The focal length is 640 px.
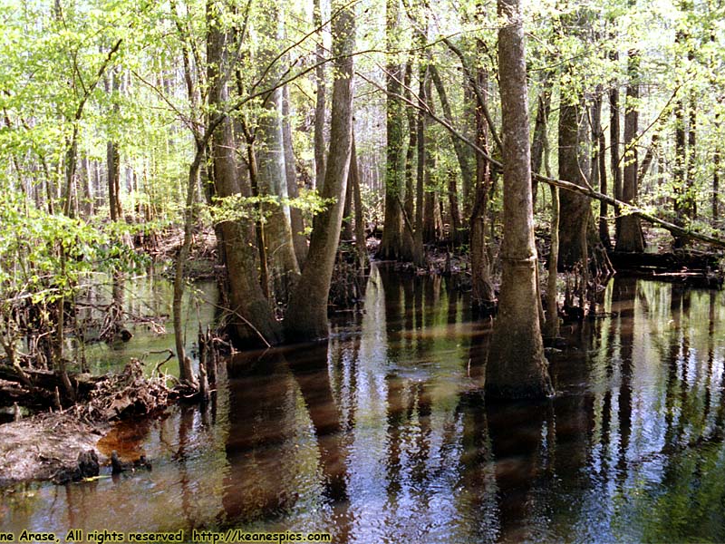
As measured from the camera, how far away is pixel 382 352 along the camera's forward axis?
10.7 m

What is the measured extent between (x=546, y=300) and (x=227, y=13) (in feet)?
22.5

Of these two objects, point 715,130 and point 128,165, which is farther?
point 128,165

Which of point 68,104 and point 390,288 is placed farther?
point 390,288

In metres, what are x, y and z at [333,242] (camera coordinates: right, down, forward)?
(-0.51, -0.51, 11.00)

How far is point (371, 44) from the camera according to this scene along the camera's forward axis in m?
9.80

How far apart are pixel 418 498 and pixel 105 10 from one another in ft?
18.0

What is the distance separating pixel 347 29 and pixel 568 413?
6.72m

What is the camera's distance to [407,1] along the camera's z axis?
10.3 meters

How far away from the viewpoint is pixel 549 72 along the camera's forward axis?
1044cm

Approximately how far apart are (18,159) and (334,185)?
522 cm

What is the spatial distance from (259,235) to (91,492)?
6.22 metres

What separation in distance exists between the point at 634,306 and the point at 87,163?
21446mm

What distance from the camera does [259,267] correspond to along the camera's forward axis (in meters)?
12.2

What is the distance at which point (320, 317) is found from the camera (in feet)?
37.8

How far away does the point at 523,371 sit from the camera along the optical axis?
7537 mm

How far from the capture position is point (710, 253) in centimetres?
1657

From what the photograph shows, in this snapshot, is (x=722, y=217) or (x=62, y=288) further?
(x=722, y=217)

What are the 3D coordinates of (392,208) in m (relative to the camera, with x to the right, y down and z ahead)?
(1.06, -2.24, 22.40)

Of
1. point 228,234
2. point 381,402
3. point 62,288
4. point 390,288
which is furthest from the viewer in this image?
point 390,288

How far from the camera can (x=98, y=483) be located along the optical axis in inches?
229

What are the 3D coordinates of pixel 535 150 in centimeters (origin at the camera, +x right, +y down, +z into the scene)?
(310, -217, 1147)

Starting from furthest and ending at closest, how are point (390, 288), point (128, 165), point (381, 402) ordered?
point (128, 165) > point (390, 288) > point (381, 402)
